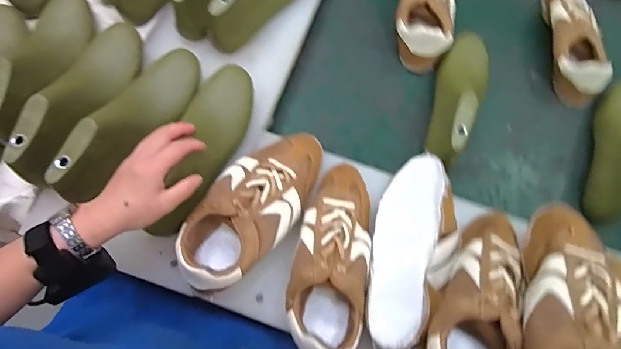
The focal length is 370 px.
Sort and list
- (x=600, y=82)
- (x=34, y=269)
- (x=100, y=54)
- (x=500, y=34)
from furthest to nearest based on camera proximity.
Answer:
(x=500, y=34)
(x=600, y=82)
(x=100, y=54)
(x=34, y=269)

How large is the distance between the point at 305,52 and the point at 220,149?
248 mm

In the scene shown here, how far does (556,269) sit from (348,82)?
40.9cm

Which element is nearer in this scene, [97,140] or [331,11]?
[97,140]

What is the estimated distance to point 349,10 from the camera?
0.680 metres

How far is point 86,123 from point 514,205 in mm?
602

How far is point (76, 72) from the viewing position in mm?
491

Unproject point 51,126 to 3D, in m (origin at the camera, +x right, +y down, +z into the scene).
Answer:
(-0.327, -0.060, 0.460)

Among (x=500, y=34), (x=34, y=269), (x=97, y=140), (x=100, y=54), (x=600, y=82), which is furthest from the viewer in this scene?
(x=500, y=34)

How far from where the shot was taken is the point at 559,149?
630 mm

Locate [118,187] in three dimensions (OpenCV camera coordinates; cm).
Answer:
(-20.4, 1.4, 39.1)

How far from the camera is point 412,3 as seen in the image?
62.6 cm

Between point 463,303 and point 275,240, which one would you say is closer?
point 463,303

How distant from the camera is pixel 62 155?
1.389ft

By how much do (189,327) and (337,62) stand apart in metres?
0.475

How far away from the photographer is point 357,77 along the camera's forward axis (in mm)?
652

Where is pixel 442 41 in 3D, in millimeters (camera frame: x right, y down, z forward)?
(212, -214, 605)

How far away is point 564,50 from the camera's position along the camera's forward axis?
63.8 centimetres

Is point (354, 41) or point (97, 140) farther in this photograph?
point (354, 41)

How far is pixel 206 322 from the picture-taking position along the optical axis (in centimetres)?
50.2

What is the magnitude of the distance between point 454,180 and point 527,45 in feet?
1.076

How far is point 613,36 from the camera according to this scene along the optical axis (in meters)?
0.732

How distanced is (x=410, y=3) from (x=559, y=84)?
29.1 cm
